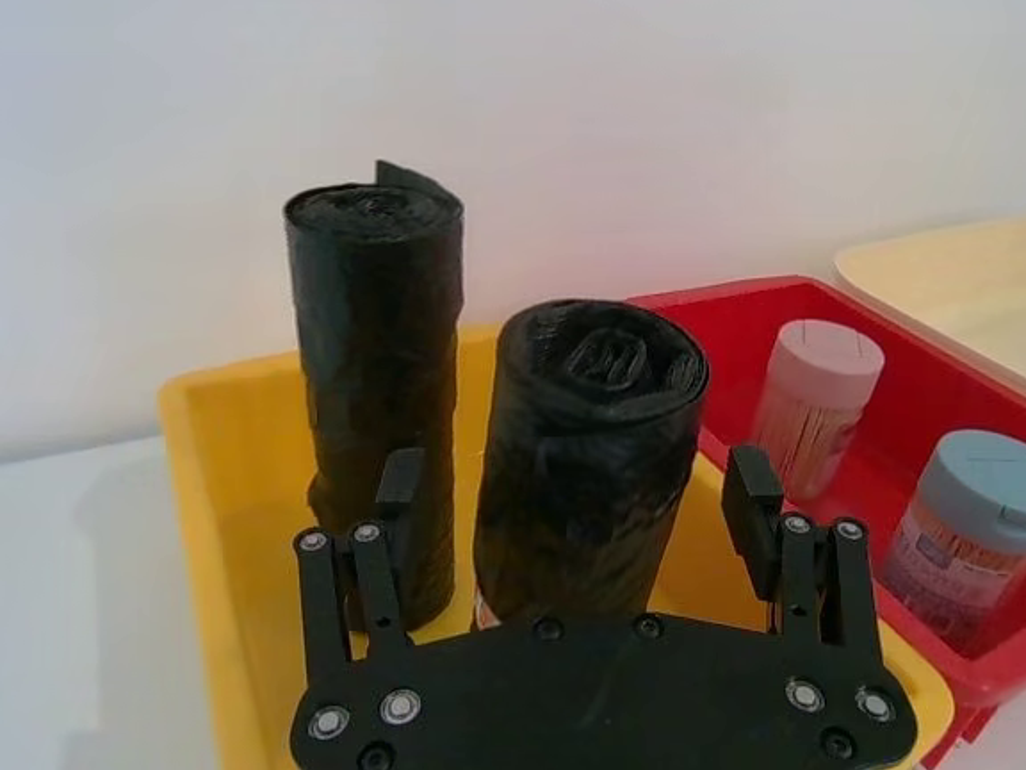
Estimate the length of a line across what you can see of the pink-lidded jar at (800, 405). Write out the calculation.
Real span ≈ 5.1 cm
Opposite edges: (762, 390), (854, 428)
Span in the image = √((854 − 762)² + (428 − 390)²) = 100 px
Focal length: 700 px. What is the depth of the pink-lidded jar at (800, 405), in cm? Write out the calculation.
Distance from the camera = focal length × real span ÷ span in the image = 700 × 5.1 ÷ 100 = 35.7 cm
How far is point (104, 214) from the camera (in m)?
0.31
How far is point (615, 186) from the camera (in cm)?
41.8
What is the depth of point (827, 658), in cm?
12.0
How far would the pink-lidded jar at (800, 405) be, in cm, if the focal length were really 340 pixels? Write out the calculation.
Distance from the camera = focal length × real span ÷ span in the image = 340 × 5.1 ÷ 100 = 17.3 cm
